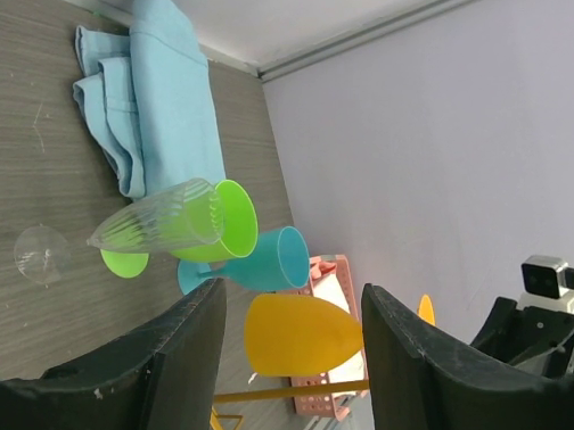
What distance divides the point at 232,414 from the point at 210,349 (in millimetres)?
584

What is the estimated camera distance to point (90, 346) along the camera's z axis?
47.7 cm

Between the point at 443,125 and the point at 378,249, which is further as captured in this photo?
the point at 378,249

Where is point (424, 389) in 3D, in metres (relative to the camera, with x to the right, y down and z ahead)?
(0.023, 0.029, 0.072)

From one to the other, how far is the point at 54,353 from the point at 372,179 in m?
0.695

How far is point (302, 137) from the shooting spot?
1017 millimetres

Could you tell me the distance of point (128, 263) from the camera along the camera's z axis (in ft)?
1.789

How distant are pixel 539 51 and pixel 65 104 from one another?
0.784 meters

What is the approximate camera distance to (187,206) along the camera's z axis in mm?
363

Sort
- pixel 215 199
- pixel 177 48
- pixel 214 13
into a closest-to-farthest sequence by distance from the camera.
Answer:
pixel 215 199 < pixel 177 48 < pixel 214 13

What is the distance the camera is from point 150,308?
0.563 meters

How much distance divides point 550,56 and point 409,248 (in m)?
0.438

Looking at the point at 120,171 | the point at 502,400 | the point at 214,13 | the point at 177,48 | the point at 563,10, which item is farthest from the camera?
the point at 563,10

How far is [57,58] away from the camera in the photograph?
0.525 m

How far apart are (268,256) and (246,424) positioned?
304 mm

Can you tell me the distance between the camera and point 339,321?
42.5cm

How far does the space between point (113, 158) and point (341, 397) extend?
0.589 m

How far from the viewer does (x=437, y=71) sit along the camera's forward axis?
0.883m

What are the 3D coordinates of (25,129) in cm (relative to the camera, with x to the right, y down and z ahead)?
(-26.9, -8.8, 46.9)

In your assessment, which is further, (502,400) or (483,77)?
(483,77)

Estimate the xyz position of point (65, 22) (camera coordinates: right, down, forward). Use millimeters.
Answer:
(-264, -230, 548)

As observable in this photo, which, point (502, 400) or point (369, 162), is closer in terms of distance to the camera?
point (502, 400)

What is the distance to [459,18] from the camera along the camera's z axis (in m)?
0.860
